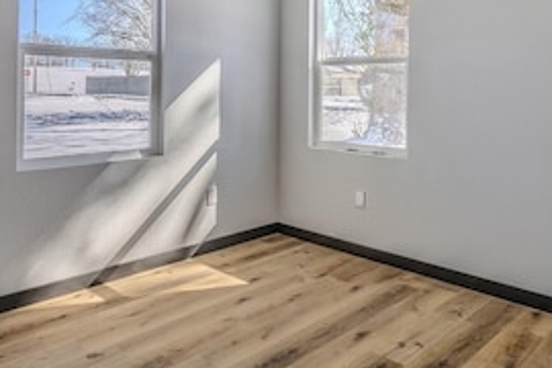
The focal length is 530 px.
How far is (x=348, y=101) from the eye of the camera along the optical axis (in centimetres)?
381

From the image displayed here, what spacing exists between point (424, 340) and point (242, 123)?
2027mm

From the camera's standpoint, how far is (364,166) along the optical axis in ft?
12.1

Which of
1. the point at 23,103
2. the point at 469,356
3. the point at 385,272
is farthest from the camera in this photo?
the point at 385,272

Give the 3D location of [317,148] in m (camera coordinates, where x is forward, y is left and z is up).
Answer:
(3.99, -0.33, 0.29)

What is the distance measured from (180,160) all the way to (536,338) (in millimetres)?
2327

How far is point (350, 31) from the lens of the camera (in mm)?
3712

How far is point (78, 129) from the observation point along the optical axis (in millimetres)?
3224

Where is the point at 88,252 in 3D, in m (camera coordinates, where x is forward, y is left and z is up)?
(3.32, 1.07, -0.36)

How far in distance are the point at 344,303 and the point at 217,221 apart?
126 centimetres

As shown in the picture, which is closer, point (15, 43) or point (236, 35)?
point (15, 43)

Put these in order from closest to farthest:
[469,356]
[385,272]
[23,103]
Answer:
[469,356] → [23,103] → [385,272]

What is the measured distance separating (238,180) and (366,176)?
0.98 meters

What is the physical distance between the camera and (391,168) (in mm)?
3521

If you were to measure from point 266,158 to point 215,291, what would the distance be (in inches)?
49.9

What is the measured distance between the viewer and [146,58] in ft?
11.3

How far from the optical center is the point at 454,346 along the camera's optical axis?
257 cm

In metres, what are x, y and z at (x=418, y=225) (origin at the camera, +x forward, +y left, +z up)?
(3.43, -0.92, -0.24)

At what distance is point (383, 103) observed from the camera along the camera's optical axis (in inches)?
141

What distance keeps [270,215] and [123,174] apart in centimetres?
134

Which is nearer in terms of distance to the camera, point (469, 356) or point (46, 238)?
point (469, 356)

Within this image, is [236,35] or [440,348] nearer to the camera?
[440,348]

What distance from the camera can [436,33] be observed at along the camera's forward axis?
3.11 m
